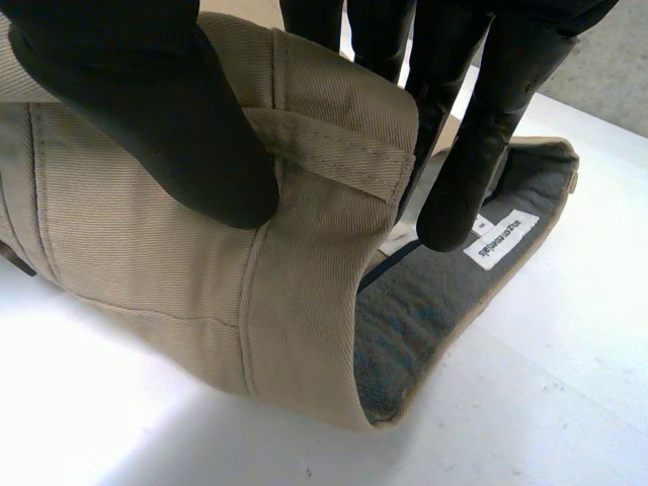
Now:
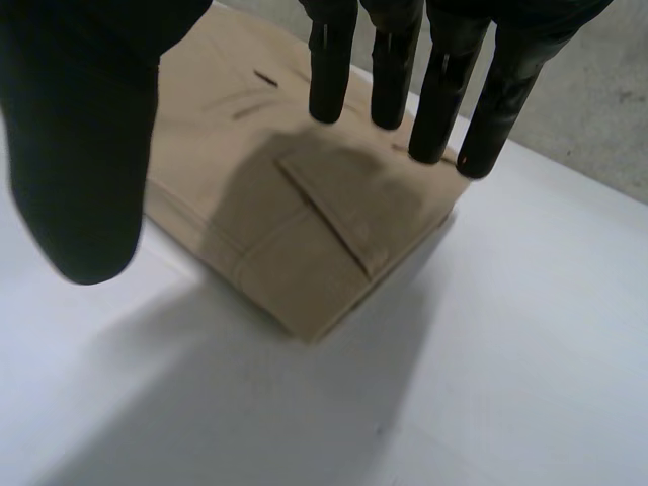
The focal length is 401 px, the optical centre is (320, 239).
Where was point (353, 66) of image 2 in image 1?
hidden
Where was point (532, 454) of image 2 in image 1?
out of view
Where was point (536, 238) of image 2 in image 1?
out of view
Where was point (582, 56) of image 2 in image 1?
out of view
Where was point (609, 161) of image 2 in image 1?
out of view
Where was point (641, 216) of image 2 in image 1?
out of view
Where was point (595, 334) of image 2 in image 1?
out of view
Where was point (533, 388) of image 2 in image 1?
out of view
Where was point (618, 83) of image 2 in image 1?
out of view
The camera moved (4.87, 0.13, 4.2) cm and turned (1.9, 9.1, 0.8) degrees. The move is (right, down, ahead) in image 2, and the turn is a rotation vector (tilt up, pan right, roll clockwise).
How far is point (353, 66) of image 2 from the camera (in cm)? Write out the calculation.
Same point in image 1: hidden, so can't triangulate
Estimated depth ≈ 63.4 cm
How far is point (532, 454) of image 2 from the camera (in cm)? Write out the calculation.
Same point in image 1: out of view, so can't triangulate
Estimated depth ≈ 15.3 cm
